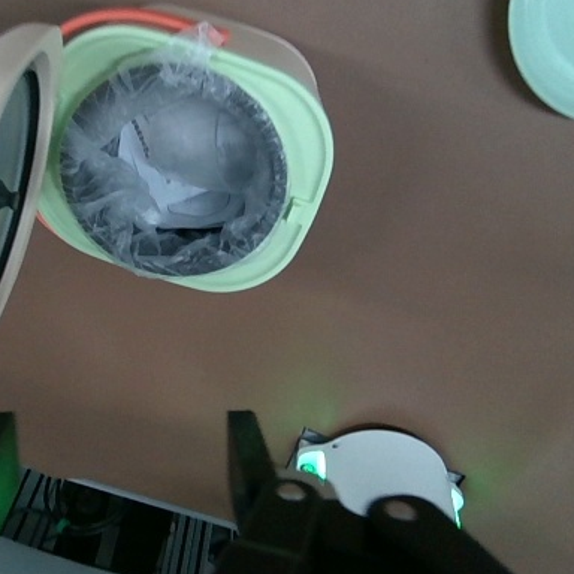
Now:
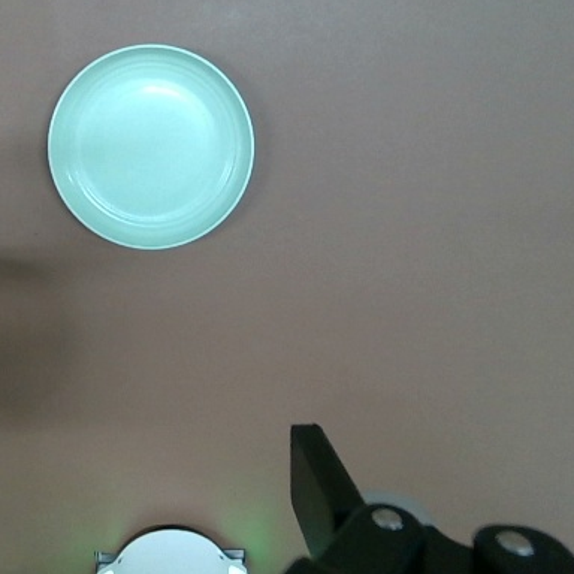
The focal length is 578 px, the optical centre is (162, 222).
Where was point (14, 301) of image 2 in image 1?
[353, 137]
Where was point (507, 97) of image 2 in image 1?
out of view
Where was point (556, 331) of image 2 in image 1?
out of view
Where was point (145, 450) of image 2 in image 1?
[416, 348]
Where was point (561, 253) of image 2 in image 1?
out of view
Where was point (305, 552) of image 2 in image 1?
[529, 500]
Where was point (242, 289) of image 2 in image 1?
out of view
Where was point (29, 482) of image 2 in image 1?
[269, 339]
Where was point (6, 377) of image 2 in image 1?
hidden
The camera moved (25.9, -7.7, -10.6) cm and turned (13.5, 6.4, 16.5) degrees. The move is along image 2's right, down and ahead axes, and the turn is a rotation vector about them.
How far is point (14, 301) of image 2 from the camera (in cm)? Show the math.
Match in image 1: (353, 137)
Lens distortion: small
Corrected for the turn = (353, 137) rotated by (-13.5, -6.4, -16.5) degrees = (271, 233)
Shift in x = 271 - 14 = 257 px
Pixels from centre = 271 - 162 = 109 px
Depth = (focal length * move right - pixels from centre * move ahead) / shift = (578 * 25.9 - 109 * (-10.6)) / 257 = (14970.2 - (-1155.4)) / 257 = 16125.6 / 257 = 62.7 cm
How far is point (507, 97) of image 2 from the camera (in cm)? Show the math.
Match in image 1: out of view, so can't triangulate
Depth: about 57.7 cm
